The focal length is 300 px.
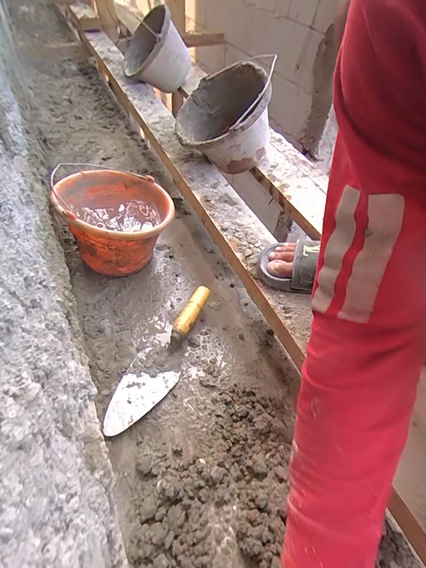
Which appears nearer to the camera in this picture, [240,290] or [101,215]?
[101,215]

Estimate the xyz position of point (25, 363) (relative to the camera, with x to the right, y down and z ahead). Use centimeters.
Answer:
(-14.5, 6.2, 23.2)

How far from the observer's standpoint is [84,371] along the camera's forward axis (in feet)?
1.246

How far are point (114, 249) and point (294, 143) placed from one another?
1.084 m

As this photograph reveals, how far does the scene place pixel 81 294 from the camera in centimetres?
61.4

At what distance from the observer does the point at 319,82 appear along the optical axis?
113.6 centimetres

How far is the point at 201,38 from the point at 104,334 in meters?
1.999

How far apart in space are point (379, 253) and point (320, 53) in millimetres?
1246

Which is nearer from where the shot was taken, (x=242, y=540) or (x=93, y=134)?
(x=242, y=540)

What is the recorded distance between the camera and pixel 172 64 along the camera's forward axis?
1.014m

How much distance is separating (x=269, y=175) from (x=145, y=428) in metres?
0.640

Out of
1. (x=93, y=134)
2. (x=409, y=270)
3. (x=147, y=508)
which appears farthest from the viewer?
(x=93, y=134)

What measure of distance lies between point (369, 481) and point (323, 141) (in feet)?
4.284

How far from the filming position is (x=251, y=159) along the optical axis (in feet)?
2.479

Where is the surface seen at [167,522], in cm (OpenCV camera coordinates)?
(-6.0, 31.9, 39.9)

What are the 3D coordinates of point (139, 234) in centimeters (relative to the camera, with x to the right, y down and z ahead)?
(-14.4, -9.6, 58.5)

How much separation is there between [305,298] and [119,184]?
0.513 meters

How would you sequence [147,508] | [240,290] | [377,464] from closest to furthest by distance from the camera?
[377,464]
[147,508]
[240,290]

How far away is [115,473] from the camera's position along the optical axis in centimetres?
43.6

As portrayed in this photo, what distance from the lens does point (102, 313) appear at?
0.609 m

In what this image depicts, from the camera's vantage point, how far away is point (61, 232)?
27.88 inches

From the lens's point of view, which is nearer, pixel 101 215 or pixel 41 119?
pixel 101 215

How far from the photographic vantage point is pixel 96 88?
1466 millimetres
